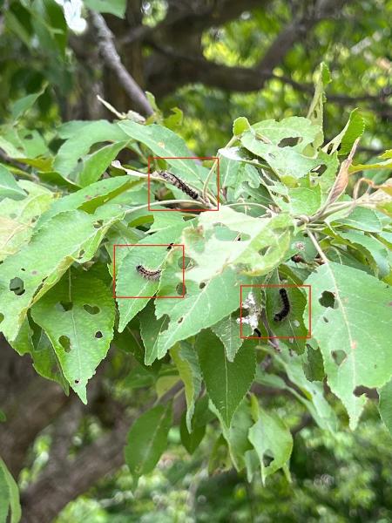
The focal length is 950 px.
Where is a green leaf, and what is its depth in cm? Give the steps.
Position in the image: (78, 325)
Edge pixels: (75, 271), (84, 402)
Size in pixels = sqrt((84 - 75)^2 + (402 - 271)^2) = 131 px
True size: about 7.7 cm
Depth = focal length * true size / size in pixels = 950 * 7.7 / 131 = 55.8 cm
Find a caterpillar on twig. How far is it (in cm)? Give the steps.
Position in the image: (179, 184)
Edge pixels: (158, 171), (199, 198)
Size in pixels = sqrt((199 - 158)^2 + (198 - 171)^2) = 49 px
True size: about 3.1 cm
Depth = focal length * true size / size in pixels = 950 * 3.1 / 49 = 60.1 cm
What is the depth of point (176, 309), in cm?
52.4
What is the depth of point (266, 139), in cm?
57.8
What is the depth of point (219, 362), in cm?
61.1
